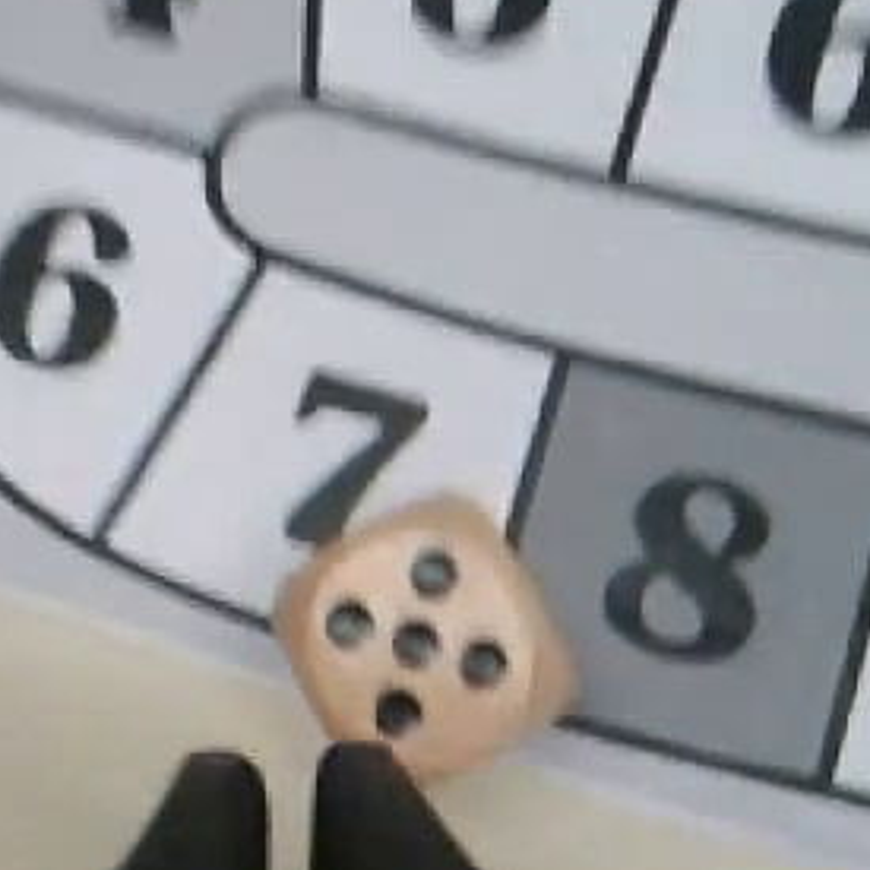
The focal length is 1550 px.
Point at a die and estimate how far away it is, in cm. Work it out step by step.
Location: (419, 640)
Opposite edges: (360, 525), (483, 761)
Apparent size = √((483 − 360)² + (761 − 525)²) = 266 px
Actual size ≈ 3.1 cm
Distance from the camera = focal length × actual size ÷ apparent size = 1550 × 3.1 ÷ 266 = 18.1 cm
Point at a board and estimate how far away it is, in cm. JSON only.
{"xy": [751, 207], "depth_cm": 20.7}
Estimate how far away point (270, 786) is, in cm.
20.9
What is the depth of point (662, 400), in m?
0.207
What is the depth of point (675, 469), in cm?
20.6
